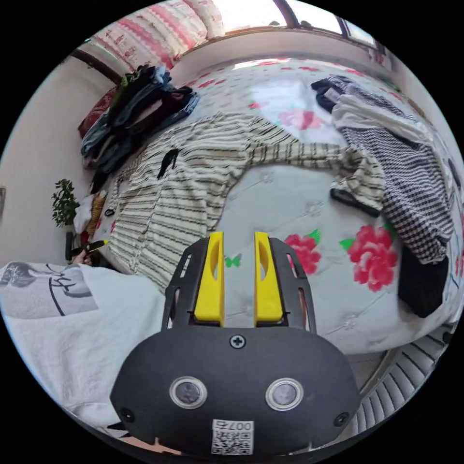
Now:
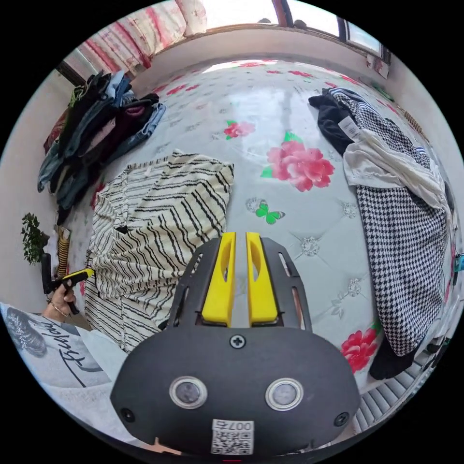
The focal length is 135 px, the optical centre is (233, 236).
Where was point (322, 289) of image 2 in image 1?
[323, 183]
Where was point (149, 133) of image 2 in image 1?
[189, 111]
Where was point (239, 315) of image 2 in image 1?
[258, 199]
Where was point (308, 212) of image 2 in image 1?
[305, 141]
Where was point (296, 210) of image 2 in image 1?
[297, 140]
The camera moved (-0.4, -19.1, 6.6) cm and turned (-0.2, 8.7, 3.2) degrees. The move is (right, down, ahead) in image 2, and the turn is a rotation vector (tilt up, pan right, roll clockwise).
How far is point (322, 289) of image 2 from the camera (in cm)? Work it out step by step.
Same point in image 1: (323, 183)
Lens distortion: too large to triangulate
Depth by eye ~ 17.2 cm
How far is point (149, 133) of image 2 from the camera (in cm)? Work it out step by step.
Same point in image 1: (189, 111)
Lens distortion: too large to triangulate
Depth by eye ~ 33.2 cm
